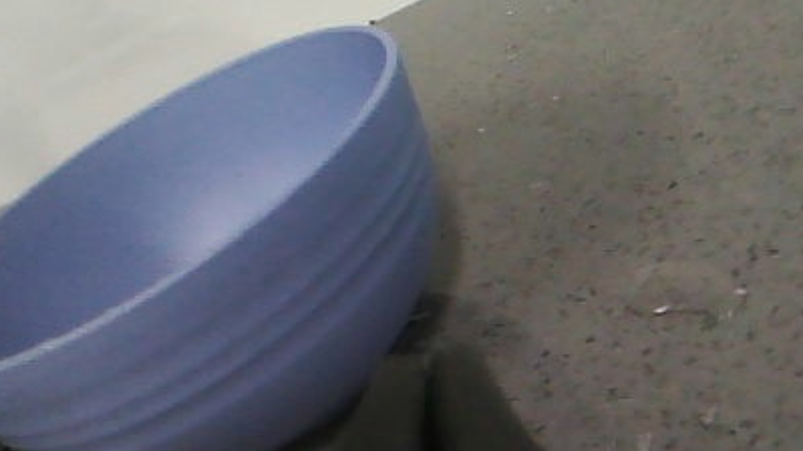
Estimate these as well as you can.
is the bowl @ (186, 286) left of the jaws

yes

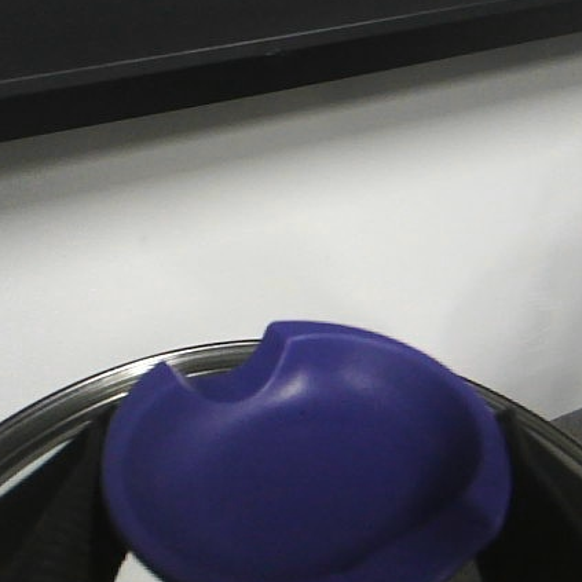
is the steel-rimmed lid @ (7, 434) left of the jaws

yes

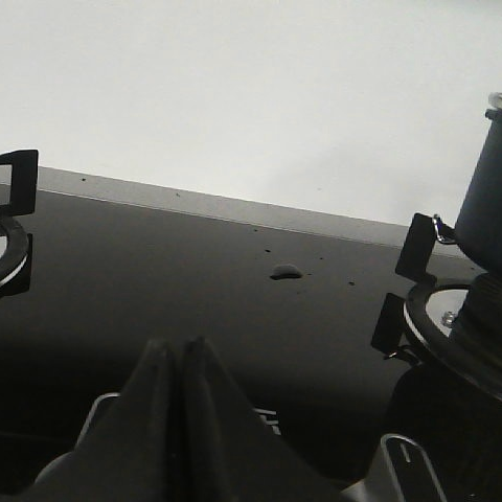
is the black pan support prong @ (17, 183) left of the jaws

yes

